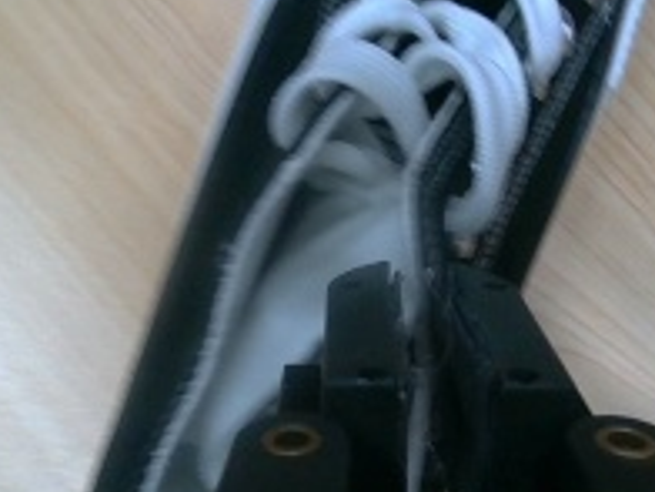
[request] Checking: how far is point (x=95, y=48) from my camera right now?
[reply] 20.0 centimeters
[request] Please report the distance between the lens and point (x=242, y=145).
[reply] 14.5 centimeters
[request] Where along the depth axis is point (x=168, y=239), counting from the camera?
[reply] 18.6 centimeters
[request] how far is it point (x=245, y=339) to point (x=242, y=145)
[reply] 3.9 centimeters
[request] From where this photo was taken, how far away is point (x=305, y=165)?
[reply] 13.9 centimeters
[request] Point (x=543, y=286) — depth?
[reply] 18.7 centimeters
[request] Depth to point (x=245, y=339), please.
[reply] 14.8 centimeters
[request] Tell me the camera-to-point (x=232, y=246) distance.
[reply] 14.5 centimeters
